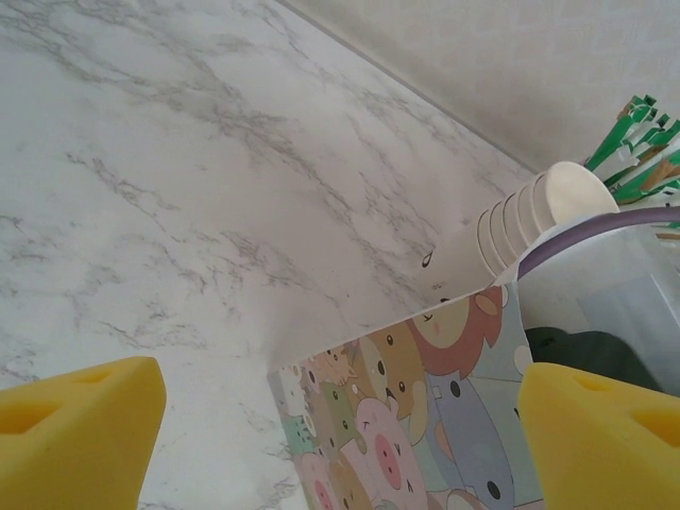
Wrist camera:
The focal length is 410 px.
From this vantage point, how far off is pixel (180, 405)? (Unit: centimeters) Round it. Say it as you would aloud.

Thirty-two centimetres.

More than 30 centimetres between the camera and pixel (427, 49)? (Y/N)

Y.

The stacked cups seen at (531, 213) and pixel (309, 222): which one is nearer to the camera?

The stacked cups seen at (531, 213).

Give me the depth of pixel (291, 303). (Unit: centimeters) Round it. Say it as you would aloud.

Thirty-nine centimetres.

